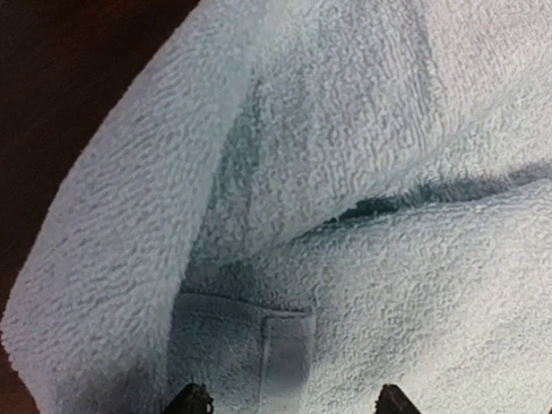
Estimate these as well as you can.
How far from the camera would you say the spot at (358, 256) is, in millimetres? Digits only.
121
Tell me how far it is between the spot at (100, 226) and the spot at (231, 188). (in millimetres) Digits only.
46
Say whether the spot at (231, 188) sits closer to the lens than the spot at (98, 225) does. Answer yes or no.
No.
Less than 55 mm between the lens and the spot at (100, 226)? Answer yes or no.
No.
